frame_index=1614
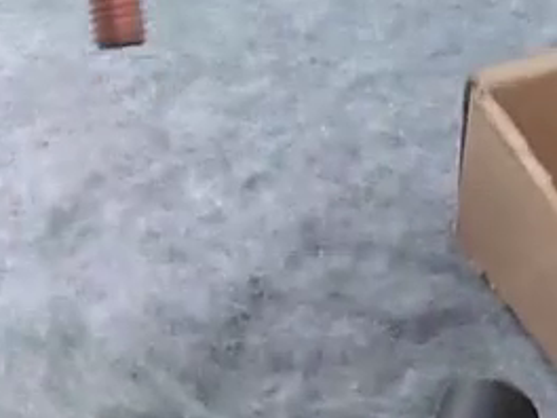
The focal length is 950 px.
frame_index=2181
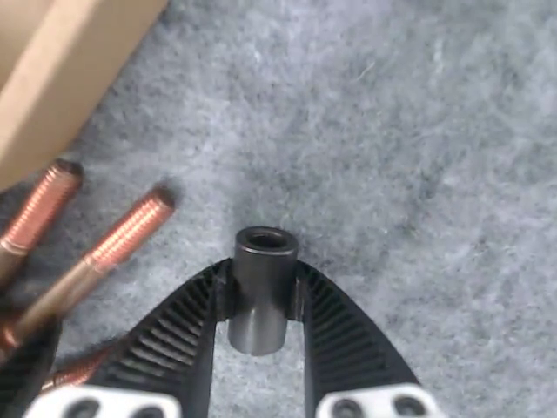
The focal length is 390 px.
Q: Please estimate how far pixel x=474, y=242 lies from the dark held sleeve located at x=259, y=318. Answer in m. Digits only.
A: 0.071
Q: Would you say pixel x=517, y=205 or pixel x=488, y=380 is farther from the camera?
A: pixel x=488, y=380
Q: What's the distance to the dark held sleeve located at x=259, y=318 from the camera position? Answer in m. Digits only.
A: 0.111
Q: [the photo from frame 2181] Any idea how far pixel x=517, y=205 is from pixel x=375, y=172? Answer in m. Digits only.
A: 0.045
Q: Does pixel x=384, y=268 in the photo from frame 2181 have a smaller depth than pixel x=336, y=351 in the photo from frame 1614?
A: Yes
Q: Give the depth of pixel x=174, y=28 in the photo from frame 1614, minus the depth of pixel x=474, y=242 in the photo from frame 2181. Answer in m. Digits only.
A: 0.239
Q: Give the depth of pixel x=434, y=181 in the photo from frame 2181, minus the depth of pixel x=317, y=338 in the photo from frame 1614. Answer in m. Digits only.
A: -0.094
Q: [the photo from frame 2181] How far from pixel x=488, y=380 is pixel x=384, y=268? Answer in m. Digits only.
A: 0.060
